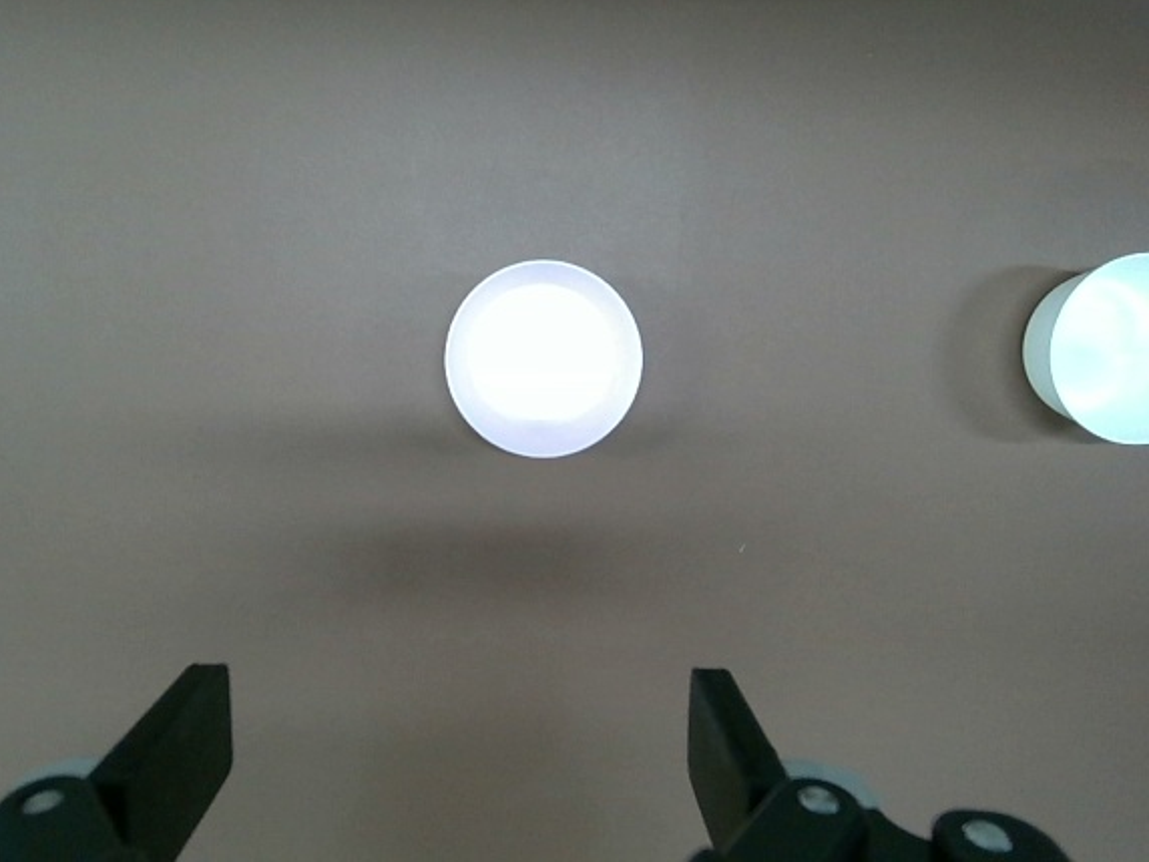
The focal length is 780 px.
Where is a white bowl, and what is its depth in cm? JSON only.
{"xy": [1099, 348], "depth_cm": 49.6}
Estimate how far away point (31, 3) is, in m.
0.492
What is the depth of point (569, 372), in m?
0.515
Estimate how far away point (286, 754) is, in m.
0.538
